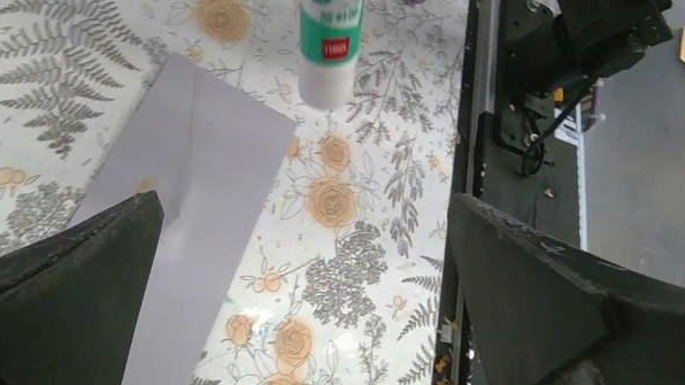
The separation between the fingertips and the white cap near (324, 81) measures 1.6 inches.
The forward distance from the fingertips along the gripper's axis to the glue stick near (331, 10) is 1.3 inches.
The TCP must translate sideways to align with the glue stick near (331, 10), by 0.3 inches to the right.
